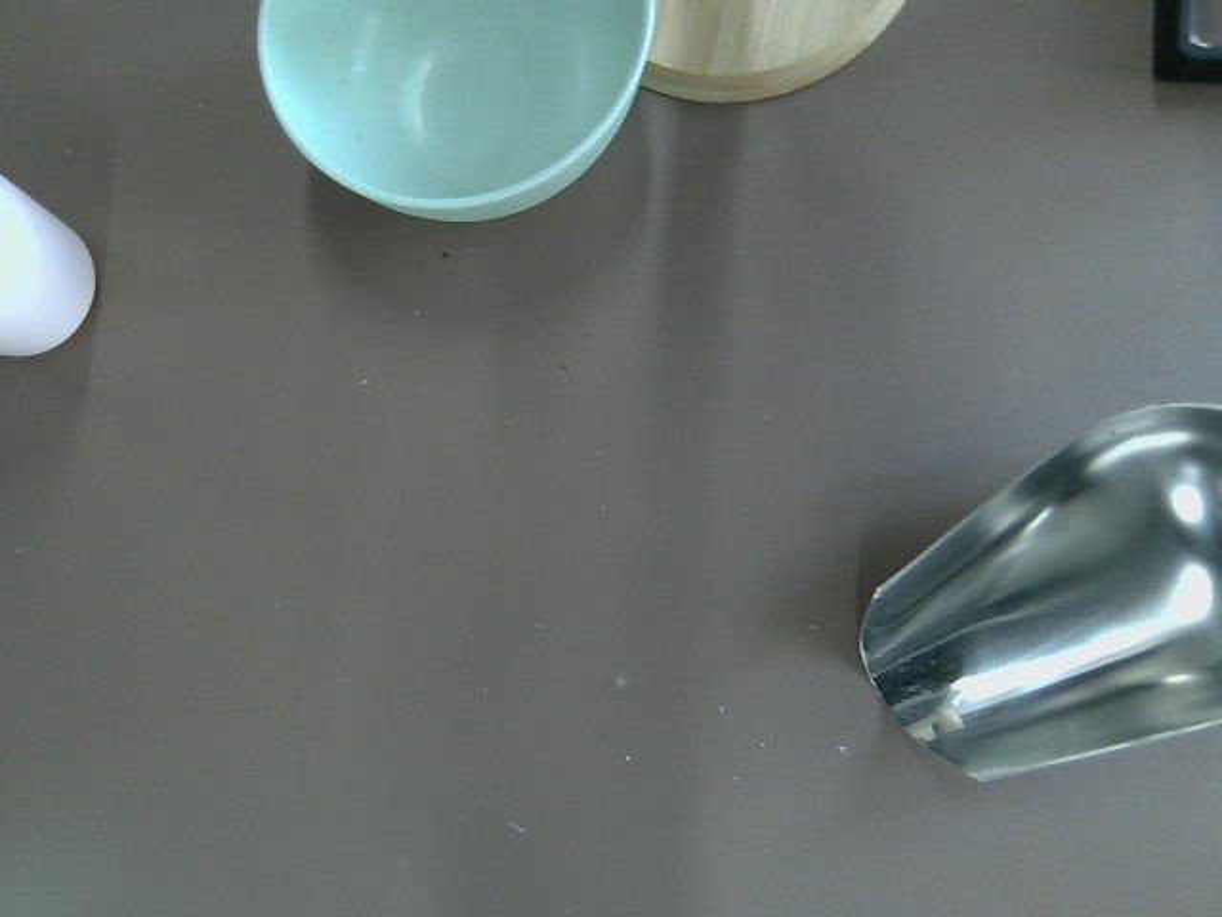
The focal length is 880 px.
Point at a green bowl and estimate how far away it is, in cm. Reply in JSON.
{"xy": [457, 94], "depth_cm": 35.3}
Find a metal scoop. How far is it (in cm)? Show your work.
Location: (1070, 612)
Edge pixels: (1027, 475), (1095, 755)
Span in pixels = √((1095 - 1027)² + (755 - 475)²) = 288 px
Actual span ≈ 9.8 cm
Depth = focal length × actual span / span in pixels = 880 × 9.8 / 288 = 29.9 cm
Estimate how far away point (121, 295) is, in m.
0.361
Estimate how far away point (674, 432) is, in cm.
33.3
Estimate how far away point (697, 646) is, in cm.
32.4
